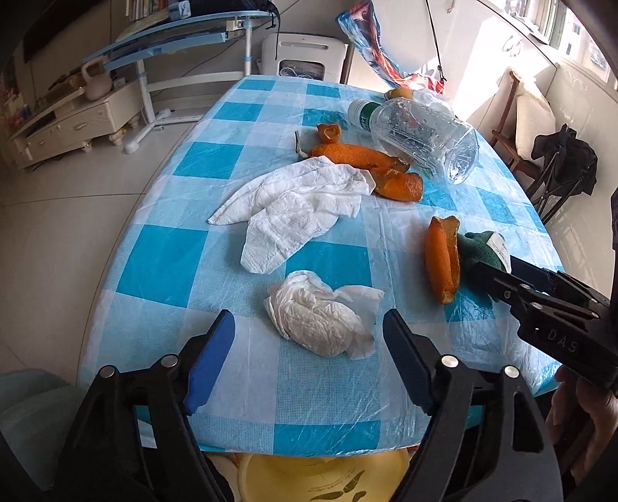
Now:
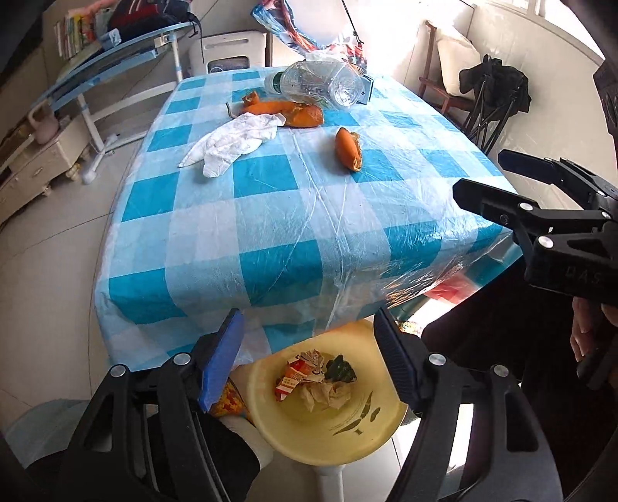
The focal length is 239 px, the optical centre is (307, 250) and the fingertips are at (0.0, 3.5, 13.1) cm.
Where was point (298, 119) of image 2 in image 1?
[390, 186]
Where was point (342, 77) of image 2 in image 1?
[461, 145]
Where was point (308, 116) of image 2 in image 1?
[404, 187]
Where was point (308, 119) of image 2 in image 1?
[404, 190]
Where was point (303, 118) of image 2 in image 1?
[397, 188]
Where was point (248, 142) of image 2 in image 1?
[318, 219]
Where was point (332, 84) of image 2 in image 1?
[448, 153]
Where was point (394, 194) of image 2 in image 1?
[483, 343]
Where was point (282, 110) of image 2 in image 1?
[371, 167]
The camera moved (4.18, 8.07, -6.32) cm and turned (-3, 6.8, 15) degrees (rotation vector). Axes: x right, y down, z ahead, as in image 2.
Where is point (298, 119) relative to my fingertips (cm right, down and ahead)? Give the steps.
Match in image 1: (390, 186)
Lens distortion: too large to triangulate
Depth by eye ≈ 25.5 cm
Right of the camera ≈ -1.1 cm
Down from the camera ≈ -15.7 cm
From the fingertips = (right, down, depth) - fingertips = (-1.1, -15.7, 25.5) - (0.0, 3.5, 13.1) = (-1.1, -19.2, 12.4) cm
Would the fingertips close on that exact spot? no
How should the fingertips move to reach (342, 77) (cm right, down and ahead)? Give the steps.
Match in image 1: (461, 145)
Lens distortion: too large to triangulate
Depth by eye ≈ 22.5 cm
Right of the camera ≈ 4.1 cm
Down from the camera ≈ -20.4 cm
From the fingertips = (right, down, depth) - fingertips = (4.1, -20.4, 22.5) - (0.0, 3.5, 13.1) = (4.1, -23.9, 9.4) cm
Would the fingertips close on that exact spot? no
